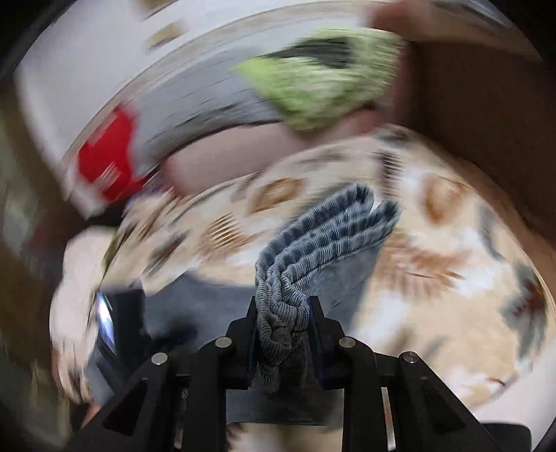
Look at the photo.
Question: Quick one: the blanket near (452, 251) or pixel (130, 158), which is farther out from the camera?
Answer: Pixel (130, 158).

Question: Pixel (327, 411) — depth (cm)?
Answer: About 15.4 centimetres.

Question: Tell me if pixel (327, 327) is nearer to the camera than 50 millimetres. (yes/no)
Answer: No.

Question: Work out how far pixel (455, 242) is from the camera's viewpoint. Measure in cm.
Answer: About 23.0 centimetres.

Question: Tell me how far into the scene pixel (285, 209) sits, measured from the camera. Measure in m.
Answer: About 0.411 metres.

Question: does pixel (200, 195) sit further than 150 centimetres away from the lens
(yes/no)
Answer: No.

